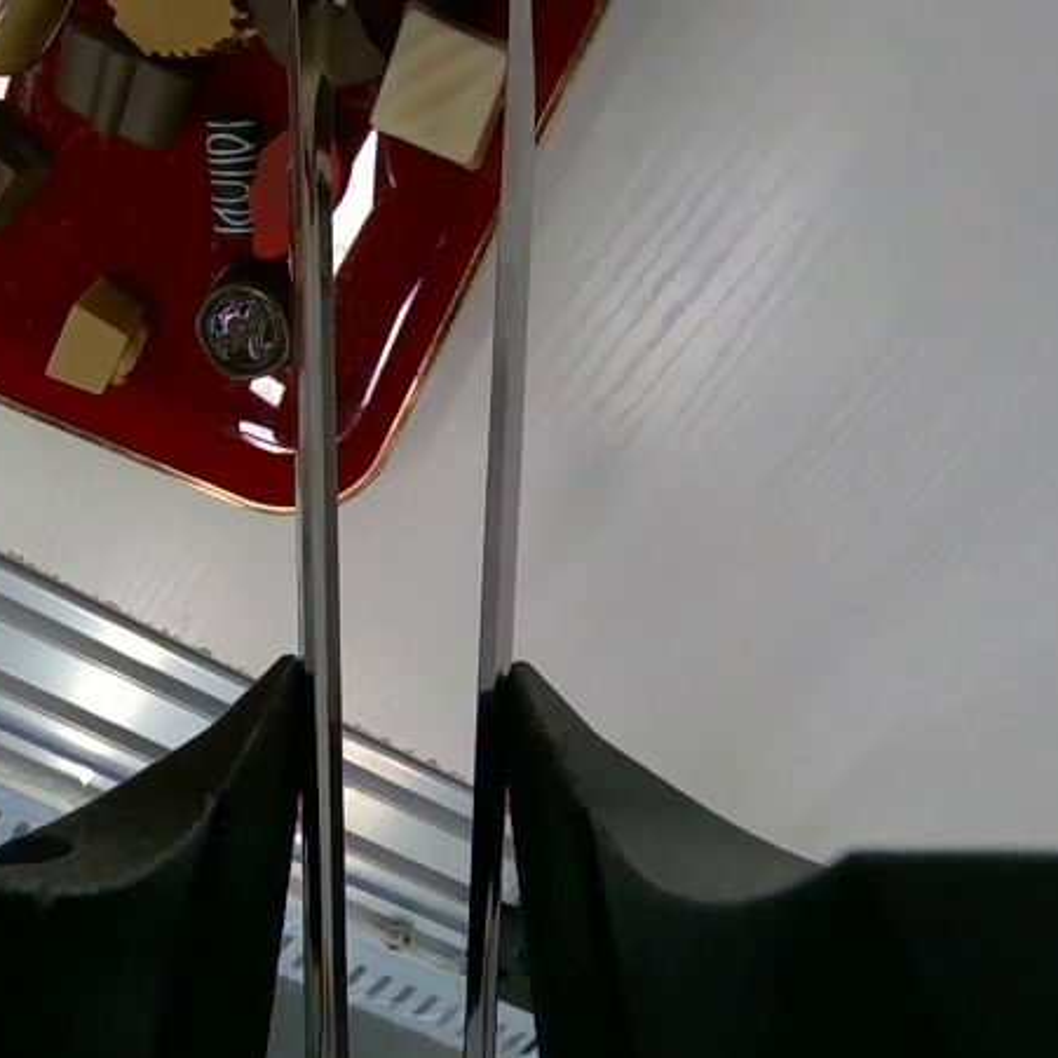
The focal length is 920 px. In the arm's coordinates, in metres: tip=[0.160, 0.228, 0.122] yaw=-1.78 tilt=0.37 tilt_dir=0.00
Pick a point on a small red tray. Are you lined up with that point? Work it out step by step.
Small red tray: at (123, 209)
Going straight down, the gripper lands at: (443, 423)
Gap right in the picture ≈ -0.078 m
Gap up in the picture ≈ 0.054 m
Picture right, in the arm's axes = (cos(yaw), sin(yaw)) = (cos(-1.78), sin(-1.78)) = (-0.208, -0.978)
Picture up, in the arm's axes = (-sin(yaw), cos(yaw)) = (0.978, -0.208)
Move = gap right × picture right + gap up × picture up = -0.078 × (-0.208, -0.978) + 0.054 × (0.978, -0.208) = (0.069, 0.065) m
New position = tip + move = (0.160, 0.228) + (0.069, 0.065) = (0.229, 0.293) m
Length of the move = √(0.069² + 0.065²) = 0.095 m
Lined up (within 0.02 m)? 0.095 ≥ 0.02, so no
